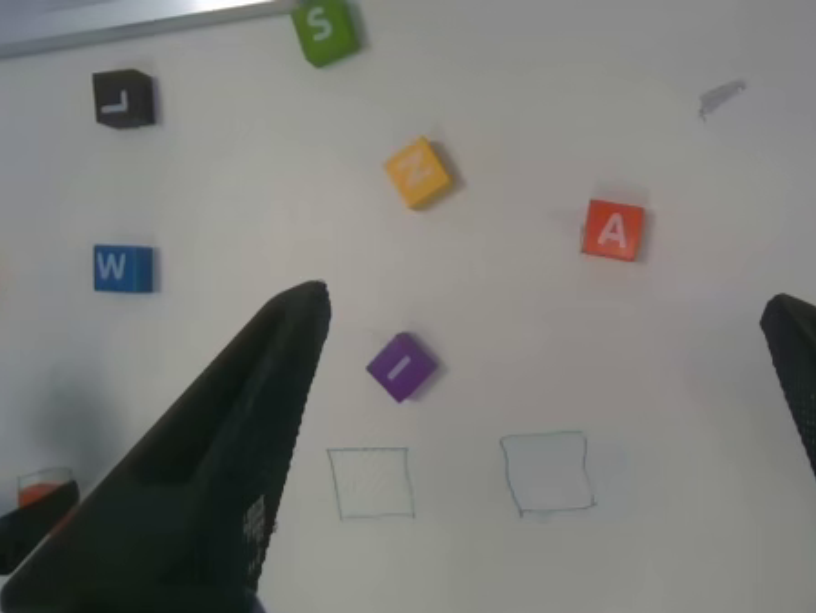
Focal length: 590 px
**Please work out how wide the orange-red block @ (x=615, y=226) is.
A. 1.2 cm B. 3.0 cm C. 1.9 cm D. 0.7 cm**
B

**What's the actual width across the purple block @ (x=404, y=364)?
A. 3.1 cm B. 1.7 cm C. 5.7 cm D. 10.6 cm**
A

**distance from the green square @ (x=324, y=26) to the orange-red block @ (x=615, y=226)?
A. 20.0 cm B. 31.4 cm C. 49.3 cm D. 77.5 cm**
A

